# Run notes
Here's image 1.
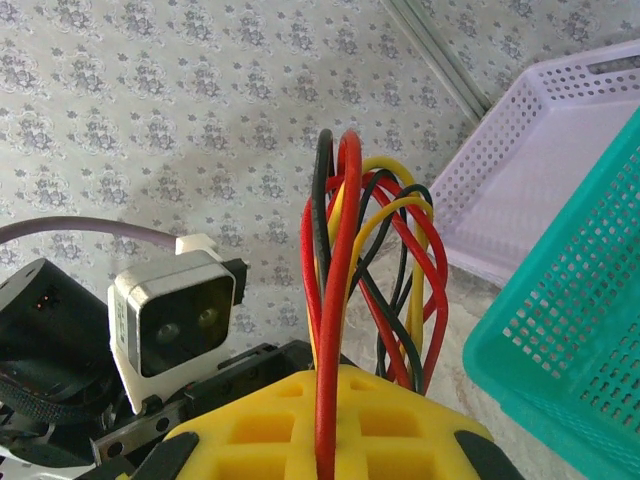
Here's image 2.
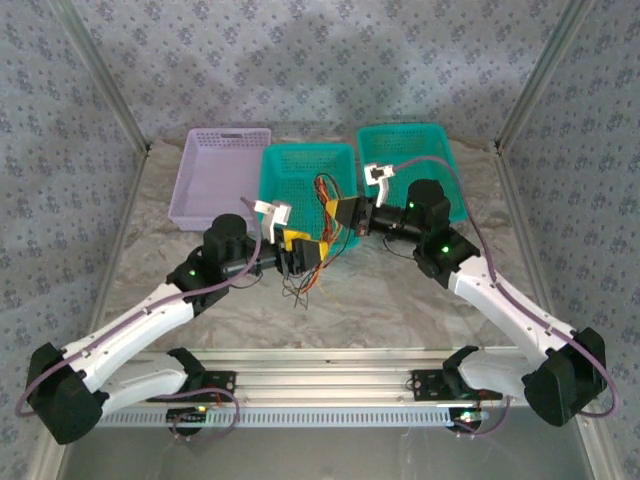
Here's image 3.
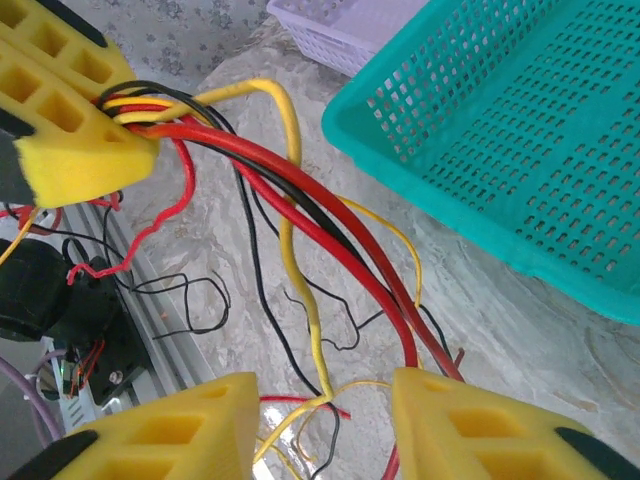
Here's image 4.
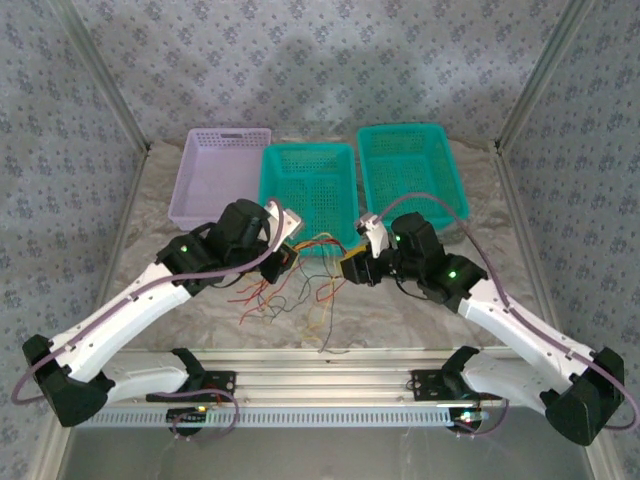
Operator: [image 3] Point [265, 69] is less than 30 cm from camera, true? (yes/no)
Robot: no
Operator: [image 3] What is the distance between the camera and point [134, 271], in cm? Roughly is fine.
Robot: 49 cm
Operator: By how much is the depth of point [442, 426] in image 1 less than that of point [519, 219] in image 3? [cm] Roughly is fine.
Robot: 25 cm
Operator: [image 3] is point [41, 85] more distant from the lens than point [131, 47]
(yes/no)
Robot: no
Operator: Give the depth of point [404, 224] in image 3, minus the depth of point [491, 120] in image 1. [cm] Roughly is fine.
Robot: -23 cm
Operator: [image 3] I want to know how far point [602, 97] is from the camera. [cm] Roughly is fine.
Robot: 33 cm
